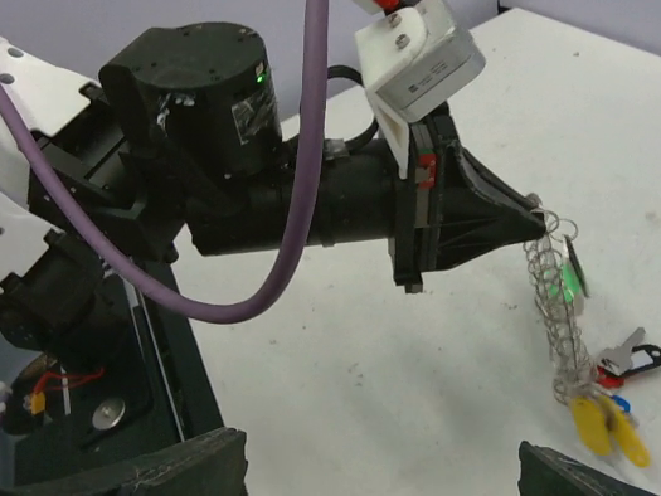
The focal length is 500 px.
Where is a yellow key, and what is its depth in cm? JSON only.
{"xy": [588, 414], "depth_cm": 33.3}
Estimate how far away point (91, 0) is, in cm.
58.4
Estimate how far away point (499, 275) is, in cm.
44.7
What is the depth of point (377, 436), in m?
0.372
